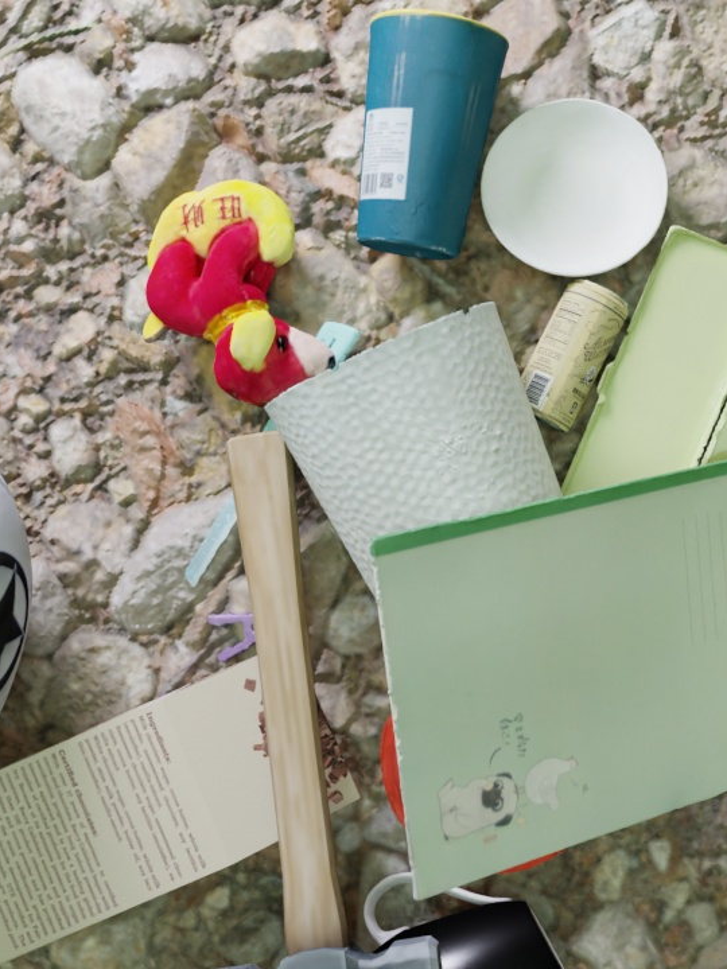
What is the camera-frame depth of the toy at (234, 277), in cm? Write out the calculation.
Edges: (244, 180), (245, 403)
Physical size across the view: about 12.6 cm
Size in pixels = sqrt((245 - 244)^2 + (403 - 180)^2) = 223 px
Focal length: about 1240 px
Depth = focal length * physical size / size in pixels = 1240 * 12.6 / 223 = 70.1 cm
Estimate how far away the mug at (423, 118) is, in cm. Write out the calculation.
Edges: (444, 12), (404, 256)
Physical size across the view: about 13.7 cm
Size in pixels = sqrt((444 - 404)^2 + (256 - 12)^2) = 247 px
Depth = focal length * physical size / size in pixels = 1240 * 13.7 / 247 = 68.8 cm
